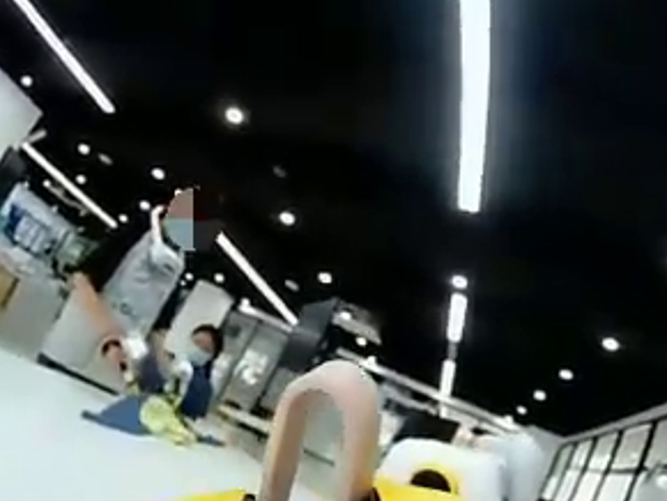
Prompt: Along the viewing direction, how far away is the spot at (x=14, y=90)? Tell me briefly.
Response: 4.57 m or so.

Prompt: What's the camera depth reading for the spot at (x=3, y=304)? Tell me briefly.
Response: Close to 3.84 m.

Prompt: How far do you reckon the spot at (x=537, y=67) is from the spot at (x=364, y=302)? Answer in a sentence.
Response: I get 3.85 m.

